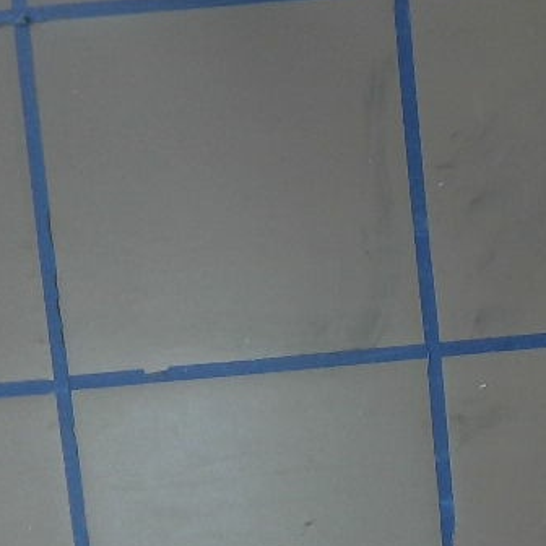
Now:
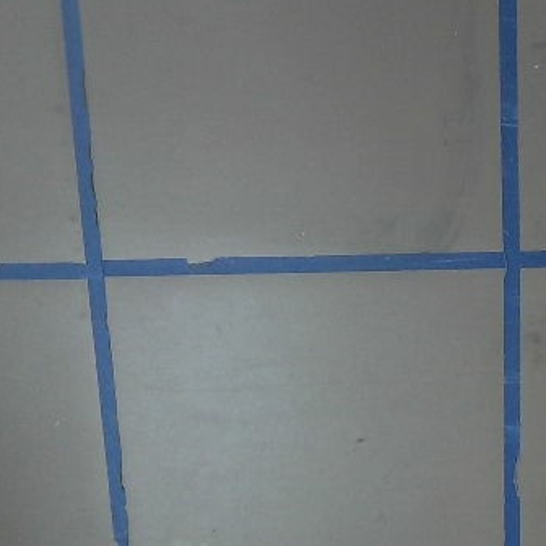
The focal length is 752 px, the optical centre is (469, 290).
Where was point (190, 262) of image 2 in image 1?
[148, 372]
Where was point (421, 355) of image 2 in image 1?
[359, 441]
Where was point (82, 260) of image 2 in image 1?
[50, 377]
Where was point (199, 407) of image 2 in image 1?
[159, 503]
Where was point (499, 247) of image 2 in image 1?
[421, 340]
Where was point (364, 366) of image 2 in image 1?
[308, 455]
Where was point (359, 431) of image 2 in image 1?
[307, 515]
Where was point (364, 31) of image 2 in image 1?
[291, 163]
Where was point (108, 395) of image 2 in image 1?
[76, 498]
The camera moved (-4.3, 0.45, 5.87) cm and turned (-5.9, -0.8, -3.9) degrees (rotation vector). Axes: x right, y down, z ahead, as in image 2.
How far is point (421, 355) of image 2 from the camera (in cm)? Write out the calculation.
In image 1: (359, 441)
Lens distortion: small
With the camera's turn undone = (359, 441) rotated by (5.9, 0.8, 3.9) degrees = (364, 354)
Disparity in x = 364 - 421 = -57 px
Pixels from centre = 364 - 469 = -105 px
Depth = (focal length · move right - pixels from centre · move ahead) / disparity = (752 · (-4.3) - (-105) · 5.87) / (-57) = (-3233.6 - (-616.35)) / (-57) = -2617.25 / (-57) = 45.9 cm
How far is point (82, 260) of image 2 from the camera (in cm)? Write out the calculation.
In image 1: (50, 377)
Lens distortion: small
With the camera's turn undone = (50, 377) rotated by (5.9, 0.8, 3.9) degrees = (63, 271)
Disparity in x = 63 - 82 = -19 px
Pixels from centre = 63 - 469 = -406 px
Depth = (focal length · move right - pixels from centre · move ahead) / disparity = (752 · (-4.3) - (-406) · 5.87) / (-19) = (-3233.6 - (-2383.22)) / (-19) = -850.38 / (-19) = 44.8 cm
